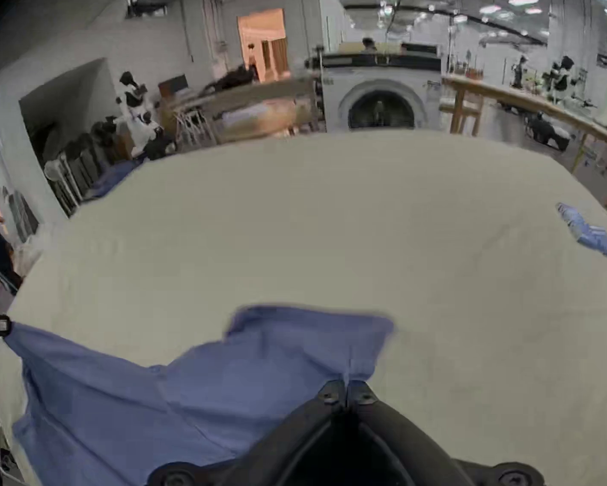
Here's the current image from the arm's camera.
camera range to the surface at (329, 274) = 290 millimetres
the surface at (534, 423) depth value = 105 millimetres
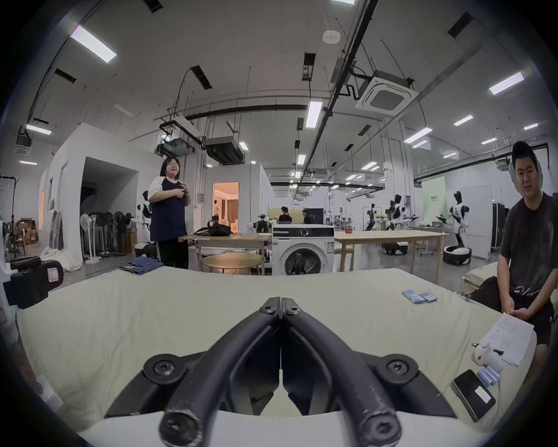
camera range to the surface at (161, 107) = 4044 millimetres
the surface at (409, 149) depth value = 5402 millimetres
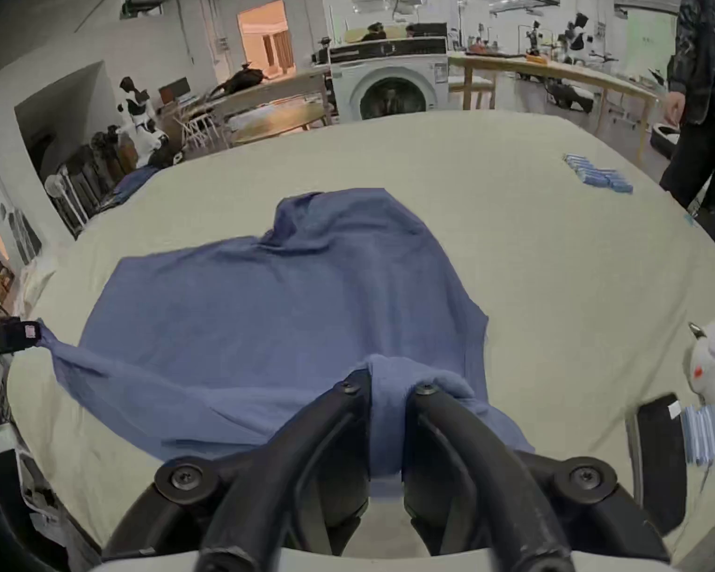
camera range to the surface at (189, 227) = 492 millimetres
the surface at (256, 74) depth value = 1168 millimetres
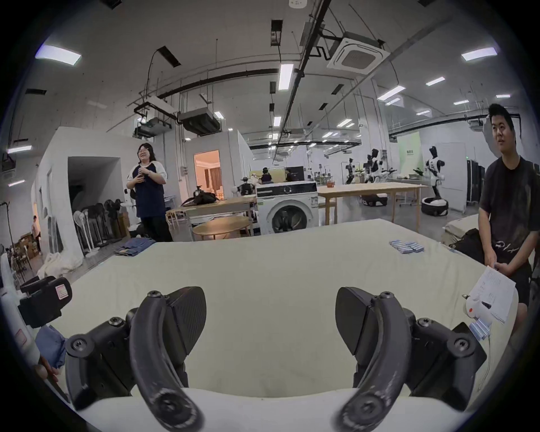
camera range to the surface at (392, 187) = 1505 millimetres
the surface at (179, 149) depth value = 5348 millimetres
